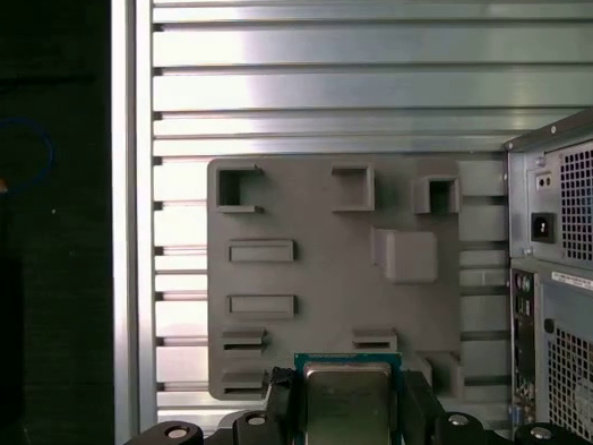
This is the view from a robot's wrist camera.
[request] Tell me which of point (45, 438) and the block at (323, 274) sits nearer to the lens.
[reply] block at (323, 274)
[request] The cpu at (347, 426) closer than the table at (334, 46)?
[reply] Yes
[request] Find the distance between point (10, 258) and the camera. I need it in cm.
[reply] 128.9
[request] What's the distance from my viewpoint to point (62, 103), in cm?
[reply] 127.7
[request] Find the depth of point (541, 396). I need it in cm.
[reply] 32.5
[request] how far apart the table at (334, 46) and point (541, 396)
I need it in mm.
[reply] 331
